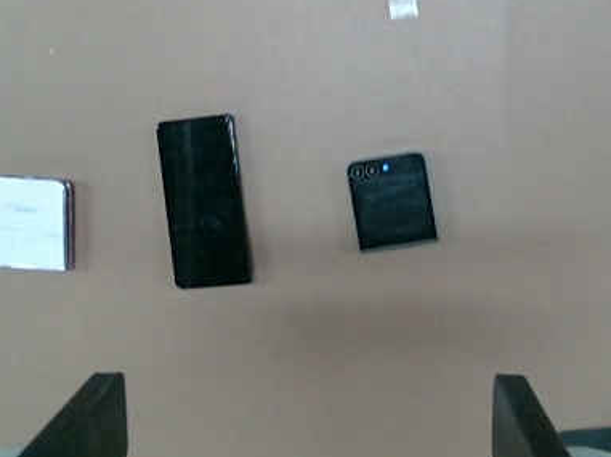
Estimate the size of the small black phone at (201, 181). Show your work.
Physical span ≈ 15.5 cm
Opposite edges: (193, 119), (215, 284)
Span in pixels = √((215 - 193)² + (284 - 119)²) = 166 px
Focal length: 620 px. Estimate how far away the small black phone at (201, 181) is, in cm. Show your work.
Depth = focal length · physical span / span in pixels = 620 · 15.5 / 166 = 57.9 cm
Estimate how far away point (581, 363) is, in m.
0.571
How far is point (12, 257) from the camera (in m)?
0.588
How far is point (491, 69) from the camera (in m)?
0.545
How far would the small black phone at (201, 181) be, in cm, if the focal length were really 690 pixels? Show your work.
Depth = focal length · physical span / span in pixels = 690 · 15.5 / 166 = 64.4 cm
